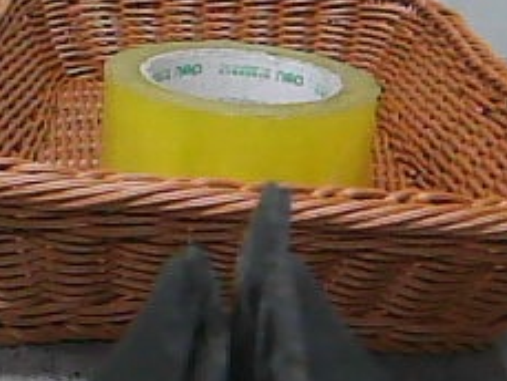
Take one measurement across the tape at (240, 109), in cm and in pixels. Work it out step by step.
Real size ≈ 10.3 cm
Edges: (104, 102), (374, 121)
Size in the image = √((374 − 104)² + (121 − 102)²) = 271 px
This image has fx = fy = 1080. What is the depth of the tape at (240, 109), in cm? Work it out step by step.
Distance = focal length × real size ÷ size in the image = 1080 × 10.3 ÷ 271 = 41.0 cm
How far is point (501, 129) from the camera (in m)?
0.440
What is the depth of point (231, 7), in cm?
62.1
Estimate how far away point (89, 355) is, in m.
0.341
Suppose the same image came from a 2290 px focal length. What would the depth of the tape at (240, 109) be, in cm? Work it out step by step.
Distance = focal length × real size ÷ size in the image = 2290 × 10.3 ÷ 271 = 87.0 cm
